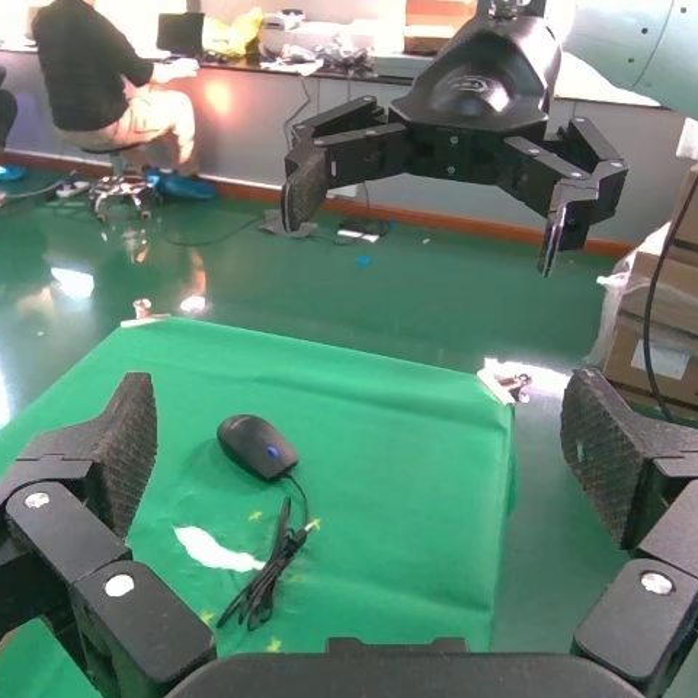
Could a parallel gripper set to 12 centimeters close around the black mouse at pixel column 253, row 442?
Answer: Yes.
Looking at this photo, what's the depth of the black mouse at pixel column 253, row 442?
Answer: 72.2 centimeters.
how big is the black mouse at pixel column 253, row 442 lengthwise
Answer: 9.5 centimeters.
